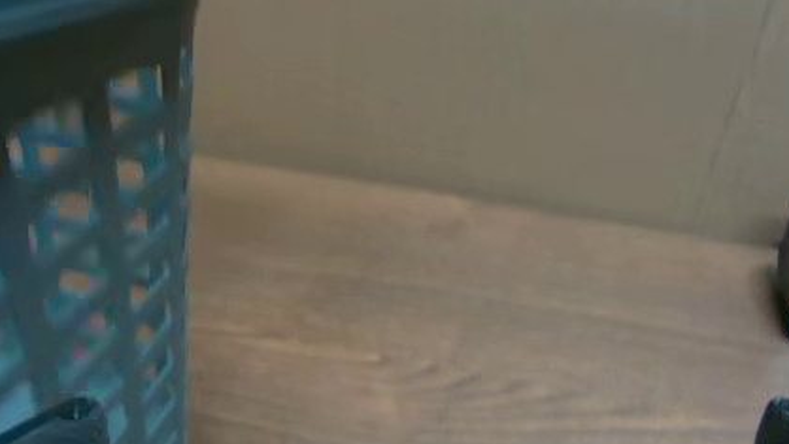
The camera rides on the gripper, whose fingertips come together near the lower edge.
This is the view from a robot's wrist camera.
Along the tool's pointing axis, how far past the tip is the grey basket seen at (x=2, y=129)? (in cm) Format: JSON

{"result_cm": 6.0}

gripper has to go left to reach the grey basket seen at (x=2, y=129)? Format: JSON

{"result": true}

